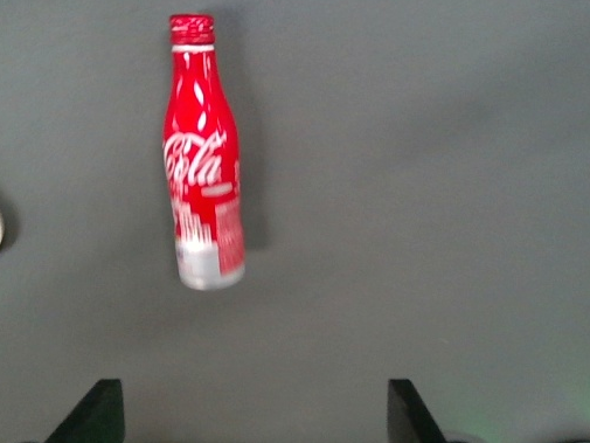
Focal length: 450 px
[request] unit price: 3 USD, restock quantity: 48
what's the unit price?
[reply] 3 USD
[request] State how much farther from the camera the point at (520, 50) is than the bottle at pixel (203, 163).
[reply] 4.8 cm
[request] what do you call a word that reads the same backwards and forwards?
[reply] A palindrome
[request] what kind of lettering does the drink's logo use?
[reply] White flowing script
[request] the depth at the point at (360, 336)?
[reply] 42.0 cm
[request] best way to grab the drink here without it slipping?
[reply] Close the jaws across its narrow width, gently but firmly
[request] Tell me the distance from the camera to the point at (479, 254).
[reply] 40.1 cm
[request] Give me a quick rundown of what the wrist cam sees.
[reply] A red Coca-Cola bottle with a silvery base is on a plain grey surface, left of center. Two dark gripper fingers show at the bottom edge. A sliver of something else is cut off at the left edge, too little to identify.
